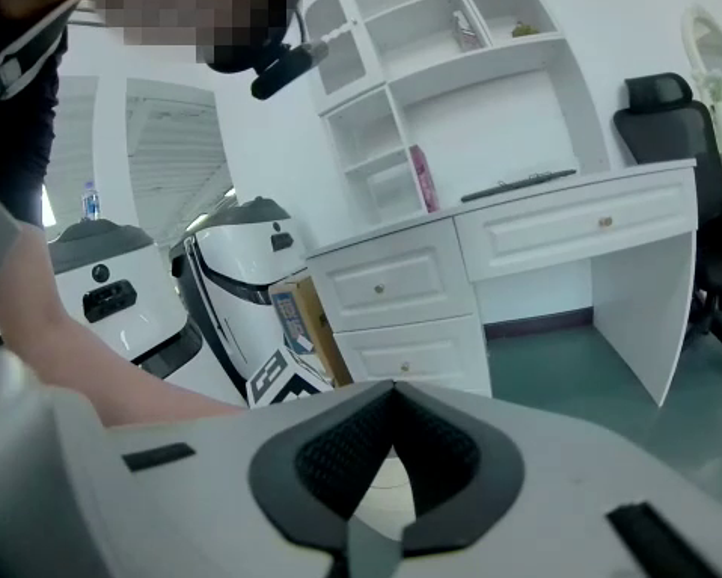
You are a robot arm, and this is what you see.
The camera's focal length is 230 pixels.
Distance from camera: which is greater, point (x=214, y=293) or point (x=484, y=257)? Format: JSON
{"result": "point (x=214, y=293)"}
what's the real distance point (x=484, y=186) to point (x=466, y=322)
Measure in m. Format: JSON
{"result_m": 0.738}
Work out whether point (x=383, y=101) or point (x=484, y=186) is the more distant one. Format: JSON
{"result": "point (x=484, y=186)"}
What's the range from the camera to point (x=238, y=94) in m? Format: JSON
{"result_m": 1.318}
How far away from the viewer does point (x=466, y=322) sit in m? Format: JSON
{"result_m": 0.485}
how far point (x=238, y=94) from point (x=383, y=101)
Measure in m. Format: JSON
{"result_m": 1.426}
